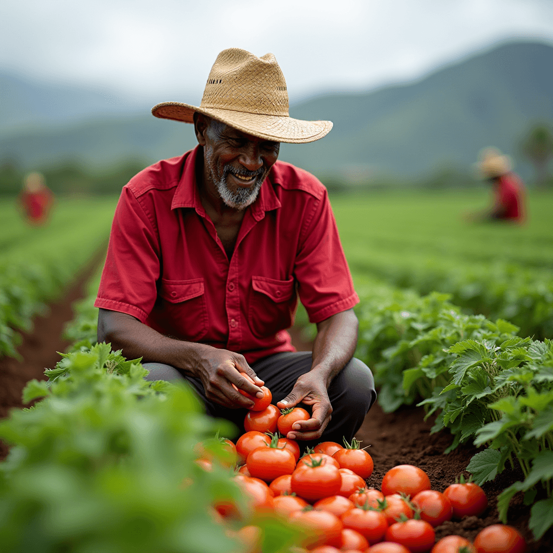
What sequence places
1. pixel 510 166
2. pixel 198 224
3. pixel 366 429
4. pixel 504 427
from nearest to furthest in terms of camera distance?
1. pixel 504 427
2. pixel 198 224
3. pixel 366 429
4. pixel 510 166

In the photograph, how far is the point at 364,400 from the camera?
2.92 m

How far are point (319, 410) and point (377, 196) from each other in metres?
57.8

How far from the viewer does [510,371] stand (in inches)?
88.2

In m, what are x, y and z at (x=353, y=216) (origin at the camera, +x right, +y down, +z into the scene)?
(4.84, -3.75, 30.78)

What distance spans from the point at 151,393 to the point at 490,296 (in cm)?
572

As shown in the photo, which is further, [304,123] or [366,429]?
[366,429]

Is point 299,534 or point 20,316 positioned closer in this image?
point 299,534

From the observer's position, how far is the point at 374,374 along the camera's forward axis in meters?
4.82

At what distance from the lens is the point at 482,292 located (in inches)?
272

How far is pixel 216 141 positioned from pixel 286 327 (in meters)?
1.39

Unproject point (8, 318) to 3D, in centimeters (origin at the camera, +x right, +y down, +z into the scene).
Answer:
(-332, 53, 607)

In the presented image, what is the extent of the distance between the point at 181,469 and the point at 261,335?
215cm

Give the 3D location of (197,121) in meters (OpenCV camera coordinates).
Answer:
(-0.51, -1.01, 3.19)

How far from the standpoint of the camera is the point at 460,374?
240cm

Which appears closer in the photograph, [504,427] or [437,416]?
[504,427]

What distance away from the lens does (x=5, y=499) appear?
4.00 feet

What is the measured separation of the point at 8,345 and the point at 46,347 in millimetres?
2370

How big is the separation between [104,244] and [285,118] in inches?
983

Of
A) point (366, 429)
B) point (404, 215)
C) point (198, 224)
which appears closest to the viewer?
point (198, 224)

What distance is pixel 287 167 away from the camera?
347 cm

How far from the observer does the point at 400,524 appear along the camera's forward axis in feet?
6.22

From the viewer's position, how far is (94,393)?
1.54 meters
